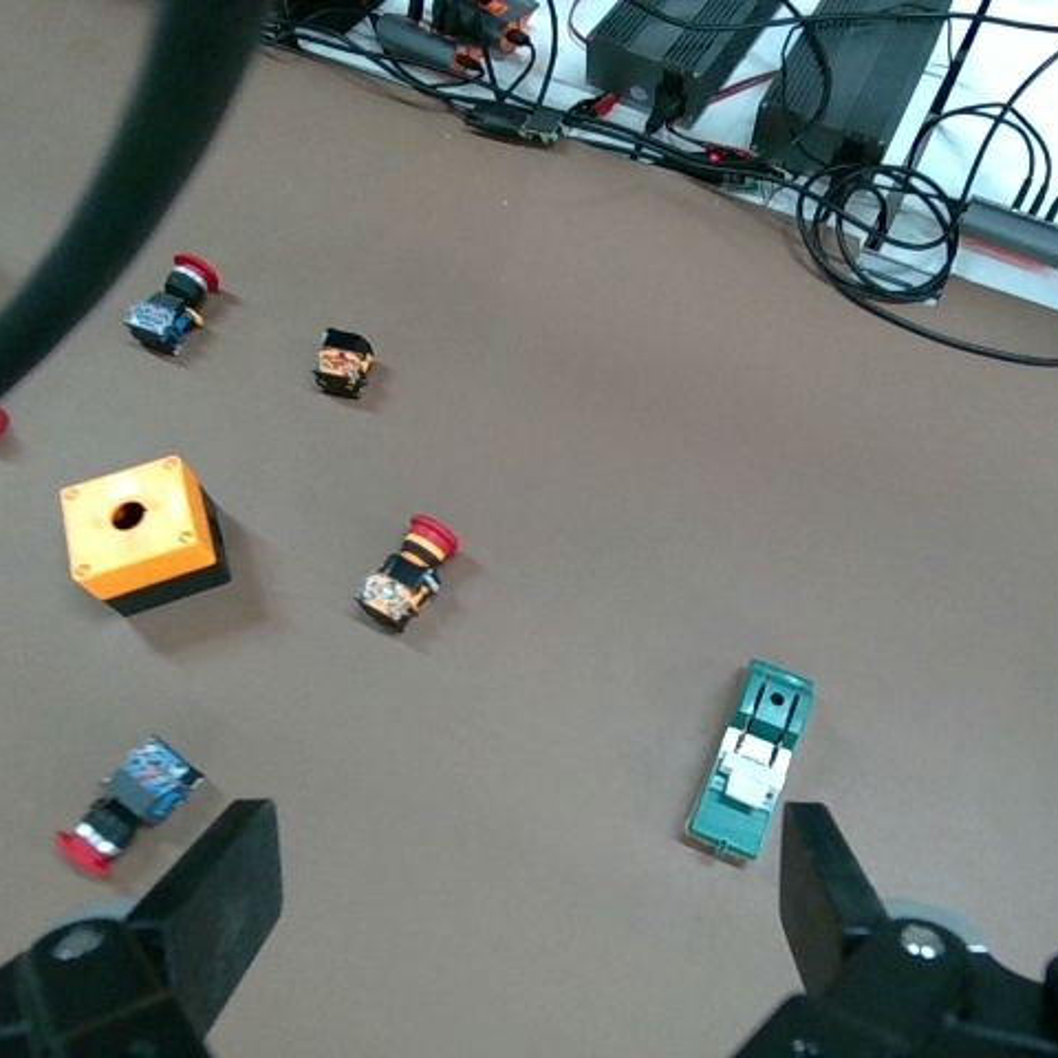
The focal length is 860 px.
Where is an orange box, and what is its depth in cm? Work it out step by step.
Location: (142, 523)
Opposite edges: (121, 470), (162, 602)
Span in pixels = sqrt((162 - 121)^2 + (602 - 470)^2) = 138 px
Physical span: about 9.3 cm
Depth = focal length * physical span / span in pixels = 860 * 9.3 / 138 = 58.0 cm
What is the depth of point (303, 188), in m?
0.777
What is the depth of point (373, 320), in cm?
71.1
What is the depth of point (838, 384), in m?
0.695
